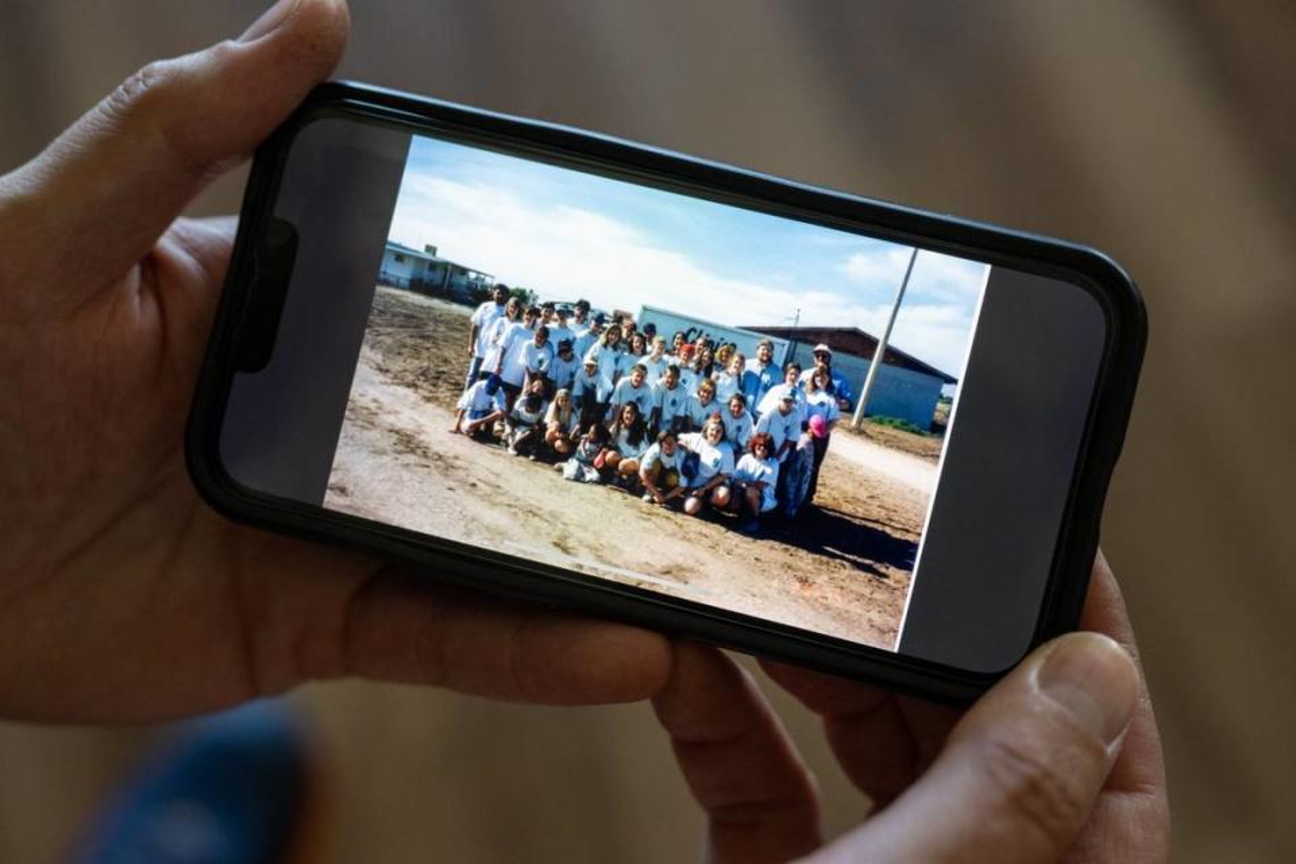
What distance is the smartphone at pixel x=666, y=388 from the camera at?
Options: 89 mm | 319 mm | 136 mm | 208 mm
208 mm
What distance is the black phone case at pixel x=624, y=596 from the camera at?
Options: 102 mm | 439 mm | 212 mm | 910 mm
212 mm
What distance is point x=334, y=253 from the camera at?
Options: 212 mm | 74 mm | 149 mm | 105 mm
212 mm
